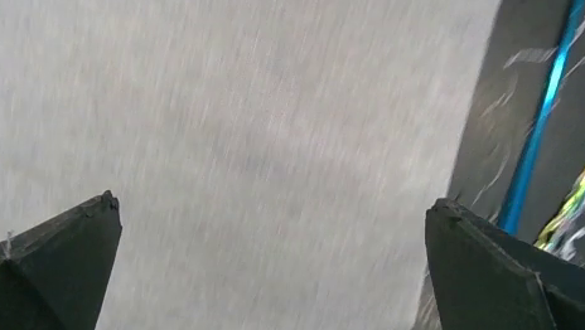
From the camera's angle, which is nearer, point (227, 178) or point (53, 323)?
point (53, 323)

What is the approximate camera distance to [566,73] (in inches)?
11.74

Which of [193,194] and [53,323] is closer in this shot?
[53,323]

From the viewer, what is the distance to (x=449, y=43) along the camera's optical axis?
299mm

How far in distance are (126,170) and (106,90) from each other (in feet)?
0.154

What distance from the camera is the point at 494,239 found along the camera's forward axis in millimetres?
108

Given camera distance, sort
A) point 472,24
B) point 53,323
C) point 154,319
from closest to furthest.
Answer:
point 53,323
point 472,24
point 154,319

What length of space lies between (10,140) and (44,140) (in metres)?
0.020

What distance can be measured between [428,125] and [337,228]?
7.7cm

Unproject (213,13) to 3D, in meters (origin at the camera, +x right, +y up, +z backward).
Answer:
(-0.044, 0.085, -0.302)

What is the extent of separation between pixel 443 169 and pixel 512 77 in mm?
64

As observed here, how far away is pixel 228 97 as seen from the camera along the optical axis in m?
0.306

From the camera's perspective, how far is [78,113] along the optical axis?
30.9 cm

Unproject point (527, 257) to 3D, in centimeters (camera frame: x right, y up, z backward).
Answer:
(4.2, -1.6, -9.7)

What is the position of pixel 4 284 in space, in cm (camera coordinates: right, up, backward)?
(-4.8, -2.0, -9.1)

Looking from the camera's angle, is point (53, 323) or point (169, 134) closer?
point (53, 323)

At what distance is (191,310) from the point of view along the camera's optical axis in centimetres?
31.8

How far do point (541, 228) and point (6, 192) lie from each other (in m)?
0.305

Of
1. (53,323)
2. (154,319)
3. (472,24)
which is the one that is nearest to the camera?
(53,323)

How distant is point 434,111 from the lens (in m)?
0.303

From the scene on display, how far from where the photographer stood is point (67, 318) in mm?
116

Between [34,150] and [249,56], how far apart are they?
0.134m

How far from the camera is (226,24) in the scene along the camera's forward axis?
30.2 centimetres
